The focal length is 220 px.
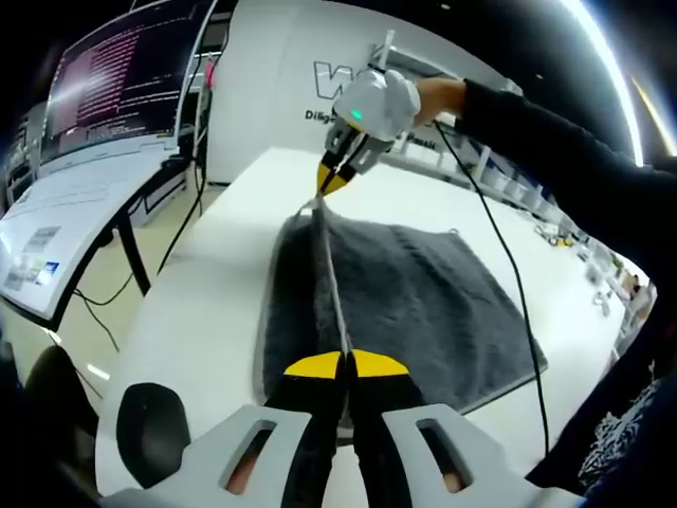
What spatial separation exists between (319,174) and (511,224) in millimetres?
967

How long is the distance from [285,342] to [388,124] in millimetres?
221

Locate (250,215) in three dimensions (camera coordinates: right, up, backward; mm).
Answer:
(-162, 66, -367)

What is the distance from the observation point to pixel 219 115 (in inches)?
74.50

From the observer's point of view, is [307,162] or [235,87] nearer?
[307,162]

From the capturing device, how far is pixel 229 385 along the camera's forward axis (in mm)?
138

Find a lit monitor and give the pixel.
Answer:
(101,74)

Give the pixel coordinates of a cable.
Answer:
[516, 270]

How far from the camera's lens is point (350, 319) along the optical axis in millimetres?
218

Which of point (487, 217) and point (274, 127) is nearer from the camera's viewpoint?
point (487, 217)

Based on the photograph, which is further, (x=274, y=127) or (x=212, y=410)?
(x=274, y=127)

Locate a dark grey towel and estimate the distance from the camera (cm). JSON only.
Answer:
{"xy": [423, 296], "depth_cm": 26.8}

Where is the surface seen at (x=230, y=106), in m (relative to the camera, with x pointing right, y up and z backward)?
(-1.251, 1.624, -1.865)

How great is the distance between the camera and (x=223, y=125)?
197.6 cm

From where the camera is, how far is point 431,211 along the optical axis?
0.605m

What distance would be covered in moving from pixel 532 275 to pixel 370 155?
1.745ft

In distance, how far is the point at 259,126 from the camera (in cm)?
212.7

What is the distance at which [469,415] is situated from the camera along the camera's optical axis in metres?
0.147

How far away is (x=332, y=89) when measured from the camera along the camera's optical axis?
2.112 meters

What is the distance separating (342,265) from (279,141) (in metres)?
2.587

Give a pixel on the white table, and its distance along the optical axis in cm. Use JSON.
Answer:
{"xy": [212, 307], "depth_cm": 19.5}
